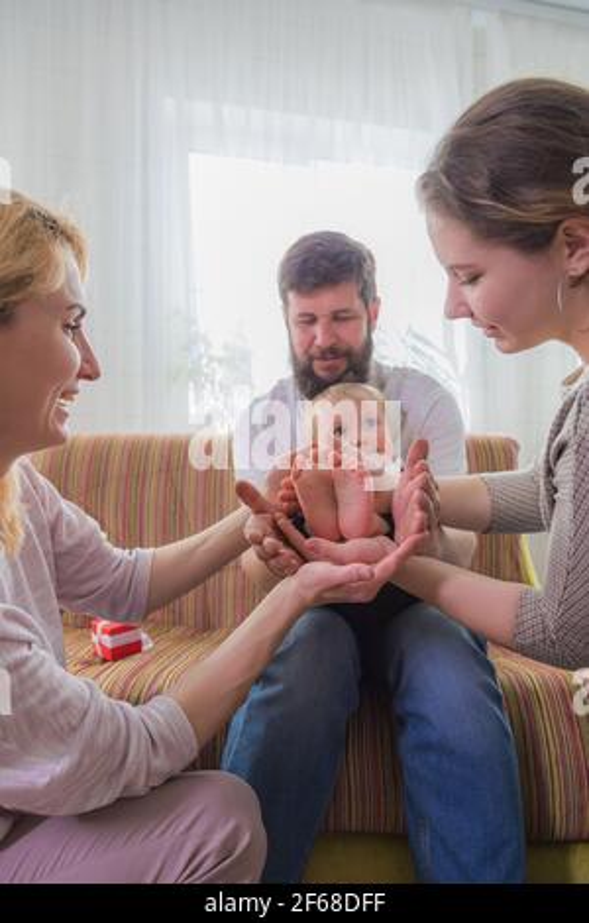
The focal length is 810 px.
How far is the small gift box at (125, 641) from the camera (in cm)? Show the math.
Edge pixels: (91, 641), (151, 641)
Physical span ≈ 10.4 cm
Span in the image = 151 − 91 = 60 px
Distance from the camera = focal length × physical span / span in the image = 810 × 10.4 / 60 = 140.4 cm
